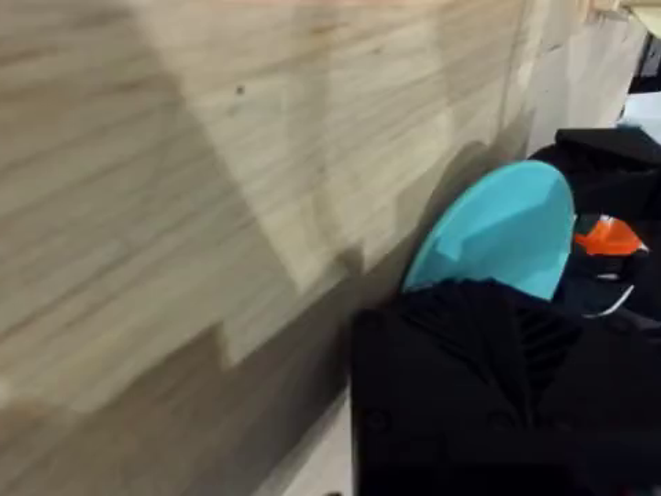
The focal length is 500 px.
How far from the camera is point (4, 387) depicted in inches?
2.69

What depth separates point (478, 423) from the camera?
0.125m

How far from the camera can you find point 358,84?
0.120 m

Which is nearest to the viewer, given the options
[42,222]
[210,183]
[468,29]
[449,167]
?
[42,222]

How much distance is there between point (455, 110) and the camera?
0.181 meters

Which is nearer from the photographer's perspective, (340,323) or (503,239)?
(340,323)

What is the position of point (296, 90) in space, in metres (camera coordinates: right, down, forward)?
(-0.007, -0.032, 0.101)

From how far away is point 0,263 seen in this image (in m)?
0.063

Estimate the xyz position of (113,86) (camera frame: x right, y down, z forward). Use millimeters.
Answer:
(-29, -22, 68)

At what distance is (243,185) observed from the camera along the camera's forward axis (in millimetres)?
96

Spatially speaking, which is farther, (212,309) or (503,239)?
(503,239)

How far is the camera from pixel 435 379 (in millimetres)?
138

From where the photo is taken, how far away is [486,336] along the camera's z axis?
0.163 m

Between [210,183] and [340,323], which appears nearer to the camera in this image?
[210,183]

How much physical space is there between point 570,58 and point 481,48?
196 mm

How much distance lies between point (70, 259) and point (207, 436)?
59 millimetres

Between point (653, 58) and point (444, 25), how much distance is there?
4.554 ft

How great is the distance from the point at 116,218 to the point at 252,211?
31 mm

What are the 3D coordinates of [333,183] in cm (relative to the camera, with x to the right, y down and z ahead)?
(0.1, -1.6, 12.4)

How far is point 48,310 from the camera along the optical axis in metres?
0.070

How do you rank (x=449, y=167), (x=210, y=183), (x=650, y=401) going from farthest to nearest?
(x=449, y=167)
(x=650, y=401)
(x=210, y=183)

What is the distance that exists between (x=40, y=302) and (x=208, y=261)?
0.031 m
